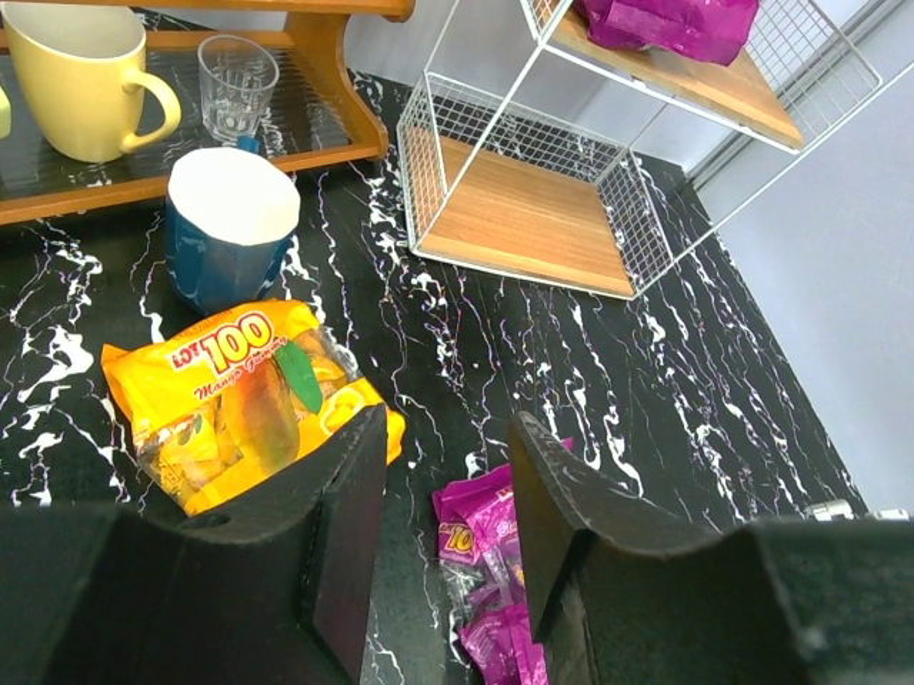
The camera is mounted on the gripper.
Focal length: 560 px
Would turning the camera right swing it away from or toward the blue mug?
Away from
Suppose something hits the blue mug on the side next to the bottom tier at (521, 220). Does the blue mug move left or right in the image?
Left
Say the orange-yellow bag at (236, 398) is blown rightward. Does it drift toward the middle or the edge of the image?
The middle
